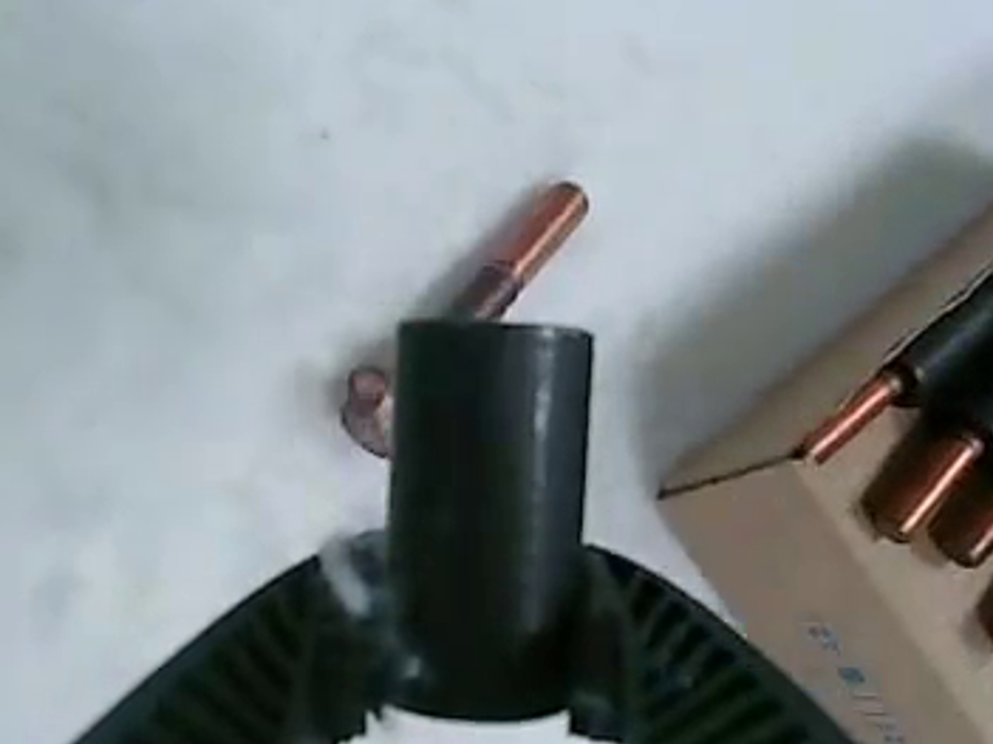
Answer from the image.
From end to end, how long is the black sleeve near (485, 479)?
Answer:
It's 0.038 m long.
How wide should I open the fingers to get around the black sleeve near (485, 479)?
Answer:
It measures about 0.019 m.
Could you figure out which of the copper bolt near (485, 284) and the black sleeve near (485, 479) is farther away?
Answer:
That would be the copper bolt.
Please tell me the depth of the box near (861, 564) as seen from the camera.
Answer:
0.217 m, roughly.
